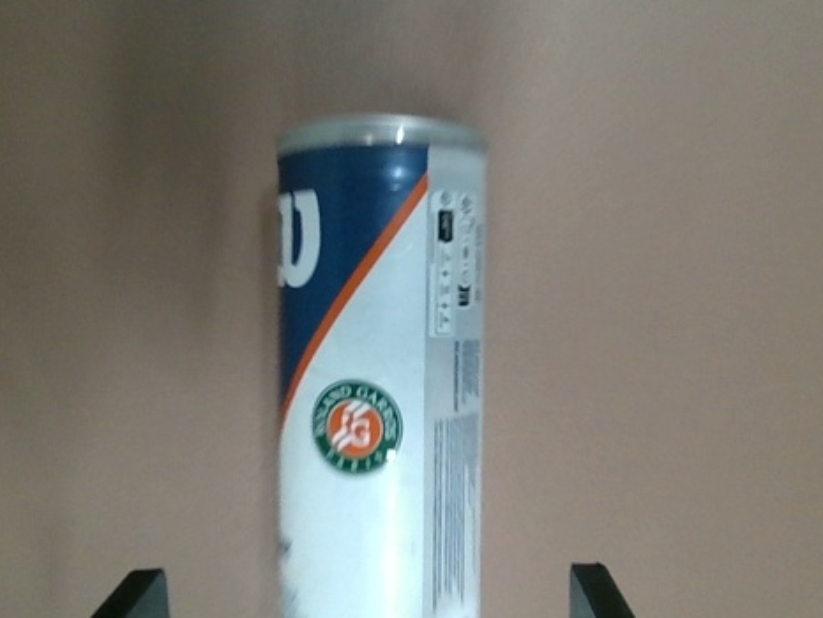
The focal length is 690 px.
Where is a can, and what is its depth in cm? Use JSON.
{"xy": [382, 193], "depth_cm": 19.8}
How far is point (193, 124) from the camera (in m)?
0.260
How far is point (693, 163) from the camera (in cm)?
27.5
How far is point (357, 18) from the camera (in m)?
0.259
